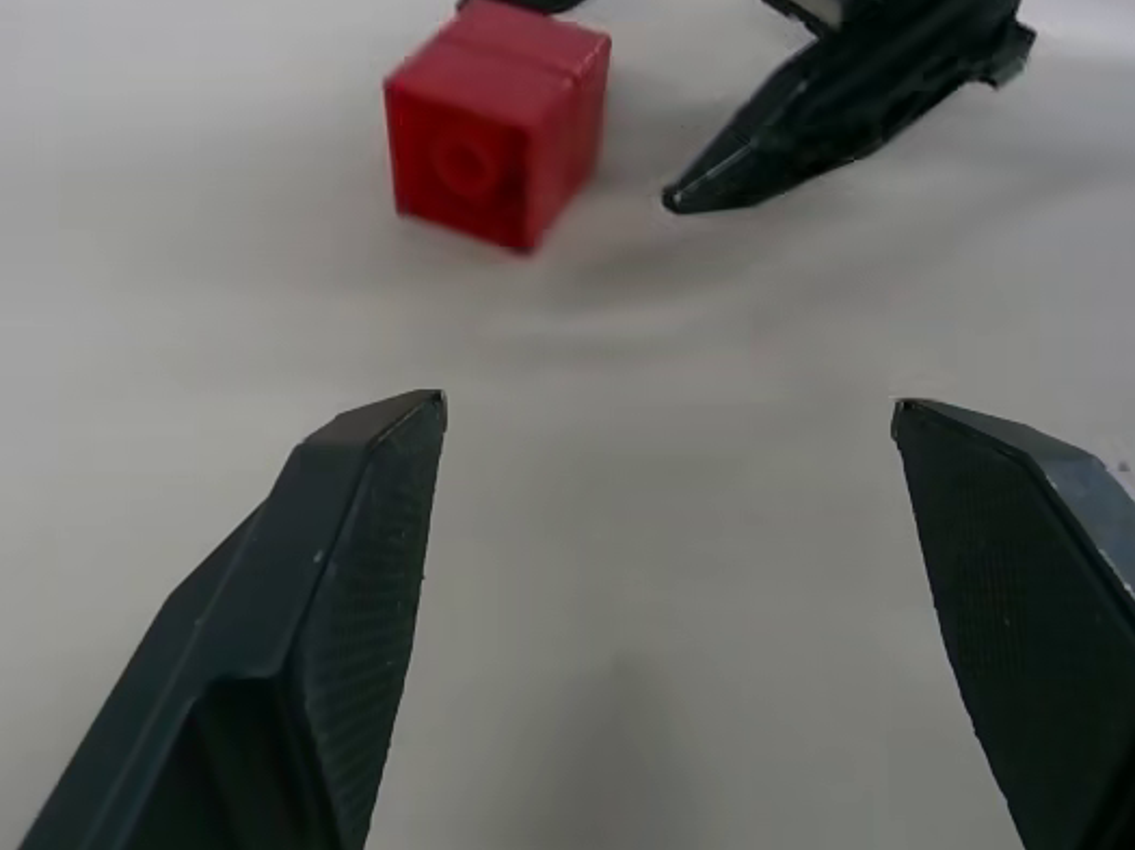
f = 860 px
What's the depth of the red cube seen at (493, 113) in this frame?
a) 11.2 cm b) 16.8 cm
b
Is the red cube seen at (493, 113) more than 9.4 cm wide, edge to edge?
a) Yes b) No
b
